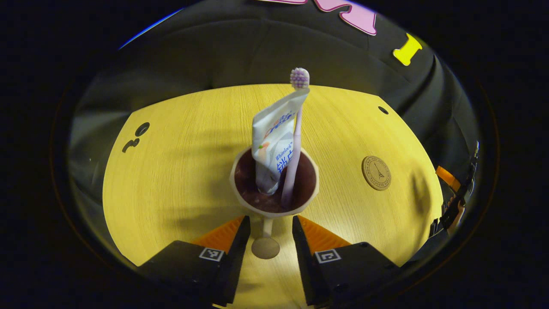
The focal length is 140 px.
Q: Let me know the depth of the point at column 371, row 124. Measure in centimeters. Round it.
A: Depth: 33 cm.
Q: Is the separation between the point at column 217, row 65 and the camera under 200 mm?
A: no
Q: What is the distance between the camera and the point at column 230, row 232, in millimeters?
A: Somewhere near 106 mm.
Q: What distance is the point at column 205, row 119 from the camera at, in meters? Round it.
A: 0.27 m or so.
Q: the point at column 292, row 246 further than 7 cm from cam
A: yes
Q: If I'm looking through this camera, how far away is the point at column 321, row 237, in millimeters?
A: Depth: 96 mm.
